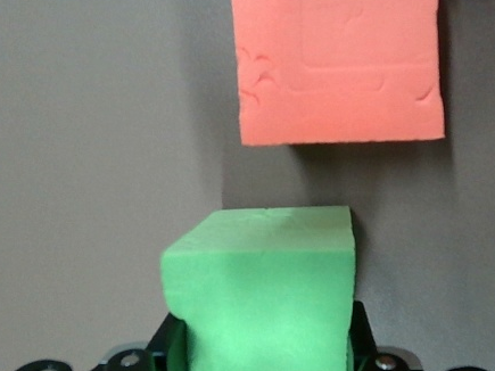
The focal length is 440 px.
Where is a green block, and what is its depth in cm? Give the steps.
Position in the image: (260, 279)
Opposite edges: (184, 320), (349, 320)
Size in the image = 349 - 184 = 165 px
Actual size ~ 4.9 cm
Distance from the camera = focal length * actual size / size in the image = 440 * 4.9 / 165 = 13.1 cm
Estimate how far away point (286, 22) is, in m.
0.13
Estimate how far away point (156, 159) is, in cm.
20.0
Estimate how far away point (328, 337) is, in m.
0.13
